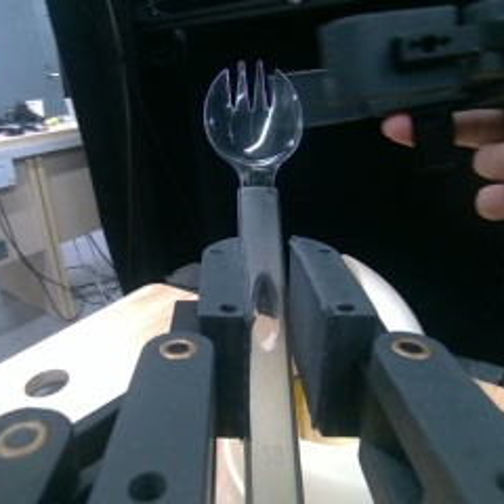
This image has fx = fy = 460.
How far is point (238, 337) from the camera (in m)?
0.079
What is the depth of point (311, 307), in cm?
8.4
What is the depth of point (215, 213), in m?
1.611
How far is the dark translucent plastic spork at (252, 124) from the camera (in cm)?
12.8
